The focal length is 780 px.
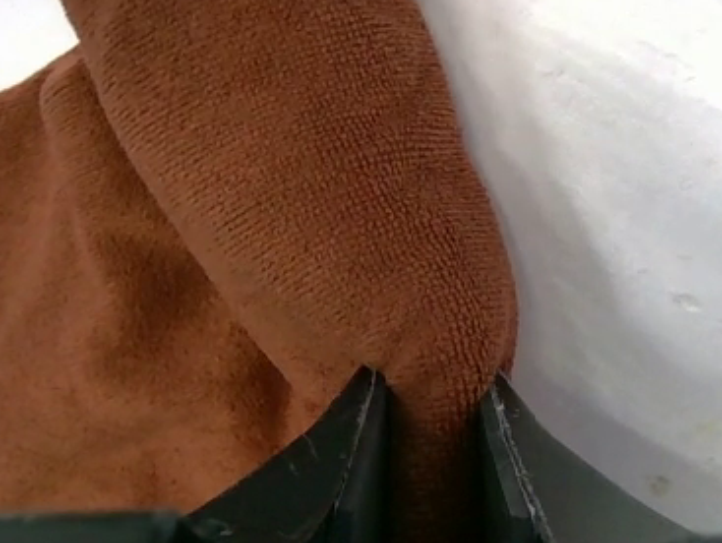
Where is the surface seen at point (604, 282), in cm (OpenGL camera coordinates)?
(4.7, -0.2, -14.5)

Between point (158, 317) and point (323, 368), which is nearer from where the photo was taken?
point (323, 368)

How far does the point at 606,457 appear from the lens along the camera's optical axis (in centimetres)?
14.7

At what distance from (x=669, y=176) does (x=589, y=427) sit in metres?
0.05

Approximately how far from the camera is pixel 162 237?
0.17 meters

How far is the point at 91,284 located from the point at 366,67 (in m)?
0.09

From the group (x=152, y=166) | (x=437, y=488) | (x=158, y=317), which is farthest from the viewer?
(x=158, y=317)

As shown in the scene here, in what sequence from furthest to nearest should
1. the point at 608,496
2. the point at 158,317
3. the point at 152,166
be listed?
1. the point at 158,317
2. the point at 152,166
3. the point at 608,496

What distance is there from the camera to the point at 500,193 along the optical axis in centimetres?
15.6

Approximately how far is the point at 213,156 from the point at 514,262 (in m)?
0.06

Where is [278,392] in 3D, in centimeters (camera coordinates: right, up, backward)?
(-1.7, -2.6, -16.8)

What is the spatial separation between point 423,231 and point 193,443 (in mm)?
81

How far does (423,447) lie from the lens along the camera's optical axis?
127 millimetres

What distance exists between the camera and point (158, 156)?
145 millimetres

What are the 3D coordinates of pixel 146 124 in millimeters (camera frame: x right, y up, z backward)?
(-38, 26, -145)

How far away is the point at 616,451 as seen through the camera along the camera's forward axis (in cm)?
14.6

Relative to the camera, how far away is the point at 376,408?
0.12 metres

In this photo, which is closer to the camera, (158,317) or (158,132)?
(158,132)

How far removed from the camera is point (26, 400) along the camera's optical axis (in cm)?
20.1

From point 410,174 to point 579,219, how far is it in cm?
3.7

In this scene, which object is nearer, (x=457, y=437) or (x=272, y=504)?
(x=272, y=504)

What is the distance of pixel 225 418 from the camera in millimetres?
171

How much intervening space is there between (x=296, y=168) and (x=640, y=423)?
80 mm
